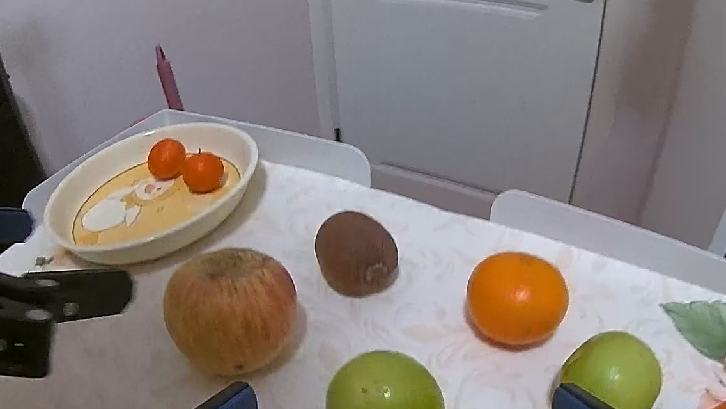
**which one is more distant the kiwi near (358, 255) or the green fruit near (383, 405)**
the kiwi

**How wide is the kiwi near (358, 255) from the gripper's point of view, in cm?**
about 5.0 cm

